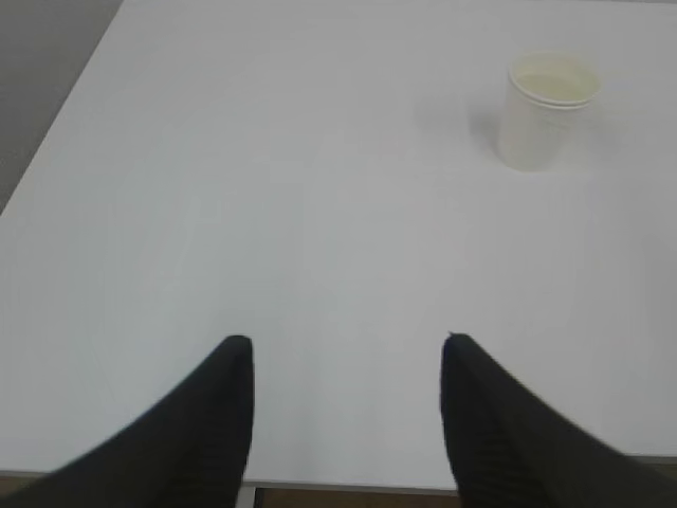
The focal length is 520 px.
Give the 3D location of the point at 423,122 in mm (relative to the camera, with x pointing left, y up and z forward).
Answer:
(-86, 115, 525)

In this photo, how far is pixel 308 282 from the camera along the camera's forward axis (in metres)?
0.403

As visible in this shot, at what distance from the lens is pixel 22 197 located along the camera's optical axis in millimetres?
458

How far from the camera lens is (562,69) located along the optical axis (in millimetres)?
450

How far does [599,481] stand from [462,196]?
407mm

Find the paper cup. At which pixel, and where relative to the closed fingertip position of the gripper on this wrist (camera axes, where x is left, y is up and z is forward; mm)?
(549,112), offset (-165, 130, 296)

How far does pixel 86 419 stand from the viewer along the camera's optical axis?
0.336 metres

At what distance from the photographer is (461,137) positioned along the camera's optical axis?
1.682 feet

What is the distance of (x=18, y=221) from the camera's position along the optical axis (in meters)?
0.441

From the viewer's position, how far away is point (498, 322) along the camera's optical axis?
382mm

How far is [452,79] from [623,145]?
18.4 cm

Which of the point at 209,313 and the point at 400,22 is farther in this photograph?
the point at 400,22

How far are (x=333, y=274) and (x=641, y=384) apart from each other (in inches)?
8.87

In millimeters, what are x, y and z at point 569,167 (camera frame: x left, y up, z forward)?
(-214, 64, 485)

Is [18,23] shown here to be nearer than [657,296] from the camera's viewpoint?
No

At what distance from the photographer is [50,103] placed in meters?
0.788

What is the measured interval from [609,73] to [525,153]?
0.200 meters

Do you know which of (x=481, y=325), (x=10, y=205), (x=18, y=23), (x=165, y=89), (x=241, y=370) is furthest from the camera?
(x=18, y=23)
